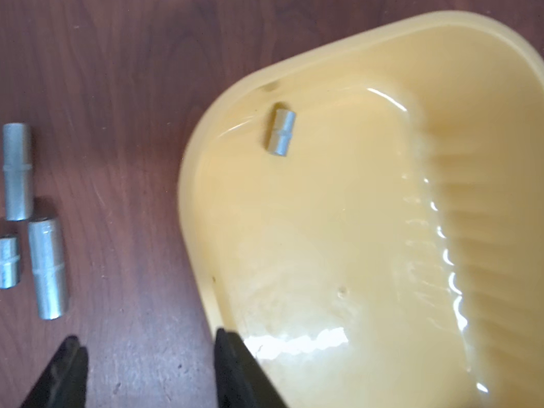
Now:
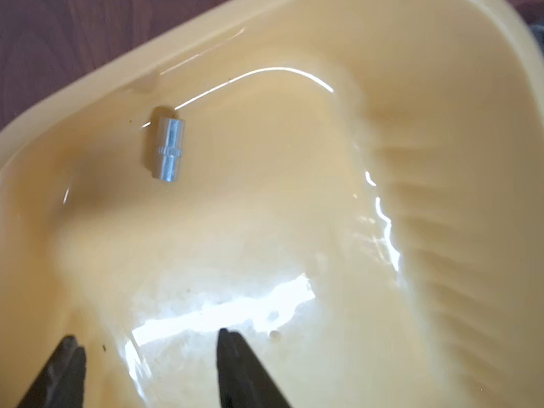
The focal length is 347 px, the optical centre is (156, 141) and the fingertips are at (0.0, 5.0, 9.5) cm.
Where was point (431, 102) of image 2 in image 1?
[480, 119]
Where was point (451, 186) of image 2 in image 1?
[489, 183]
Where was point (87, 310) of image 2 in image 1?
[208, 246]
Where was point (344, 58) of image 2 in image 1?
[414, 87]
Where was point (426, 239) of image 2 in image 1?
[466, 228]
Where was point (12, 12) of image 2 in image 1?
[180, 23]
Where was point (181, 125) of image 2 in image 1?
[294, 117]
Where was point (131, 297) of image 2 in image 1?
[239, 242]
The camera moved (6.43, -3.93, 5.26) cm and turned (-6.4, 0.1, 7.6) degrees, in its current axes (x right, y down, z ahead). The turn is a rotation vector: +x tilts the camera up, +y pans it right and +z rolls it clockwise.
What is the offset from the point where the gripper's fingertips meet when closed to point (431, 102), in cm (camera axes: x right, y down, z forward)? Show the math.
Match in image 1: (480, 119)
Lens distortion: small
Without the rotation = (480, 119) rotated by (6.4, -0.1, -7.6) degrees = (477, 36)
Shift in y = 36 − 102 = -66 px
Pixels from centre = 36 − 141 = -105 px
Depth = (focal length × move down − pixels from centre × move ahead) ÷ shift = (347 × (-3.93) − (-105) × 5.26) ÷ (-66) = (-1363.71 − (-552.3)) ÷ (-66) = -811.41 ÷ (-66) = 12.3 cm
Right of the camera = (x − centre x) × depth ÷ focal length = (431 − 156) × 12.3 ÷ 347 = 9.7 cm
Down from the camera = (y − centre y) × depth ÷ focal length = (102 − 141) × 12.3 ÷ 347 = -1.4 cm
From the fingertips = (right, down, depth) − fingertips = (9.7, -1.4, 12.3) − (0.0, 5.0, 9.5) = (9.7, -6.4, 2.8) cm
Would the fingertips close on that exact spot? no
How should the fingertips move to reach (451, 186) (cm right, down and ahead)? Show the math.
Match in image 1: (489, 183)
Lens distortion: small
Without the rotation = (489, 183) rotated by (6.4, -0.1, -7.6) degrees = (488, 100)
Shift in y = 100 − 186 = -86 px
Pixels from centre = 100 − 141 = -41 px
Depth = (focal length × move down − pixels from centre × move ahead) ÷ shift = (347 × (-3.93) − (-41) × 5.26) ÷ (-86) = (-1363.71 − (-215.66)) ÷ (-86) = -1148.05 ÷ (-86) = 13.3 cm
Right of the camera ≈ 11.4 cm
Down from the camera ≈ 1.6 cm
From the fingertips = (right, down, depth) − fingertips = (11.4, 1.6, 13.3) − (0.0, 5.0, 9.5) = (11.4, -3.4, 3.8) cm
Would the fingertips close on that exact spot? no
